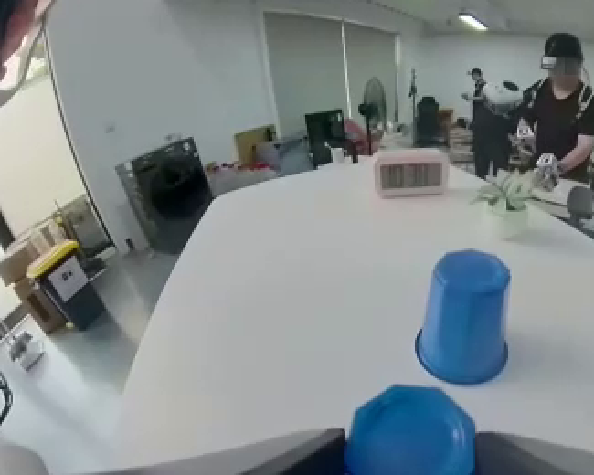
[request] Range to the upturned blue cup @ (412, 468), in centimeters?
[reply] 6 centimeters
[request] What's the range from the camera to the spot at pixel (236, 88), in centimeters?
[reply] 360 centimeters
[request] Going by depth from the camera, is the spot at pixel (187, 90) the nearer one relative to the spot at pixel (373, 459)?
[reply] nope
